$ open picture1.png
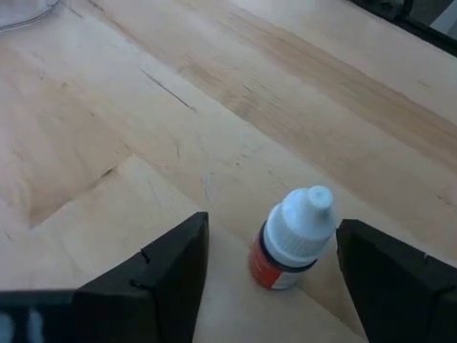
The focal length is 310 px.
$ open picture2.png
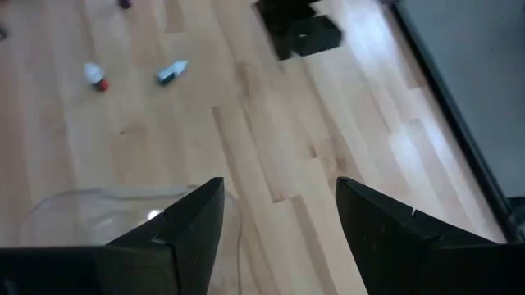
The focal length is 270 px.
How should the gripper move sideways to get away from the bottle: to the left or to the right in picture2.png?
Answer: right
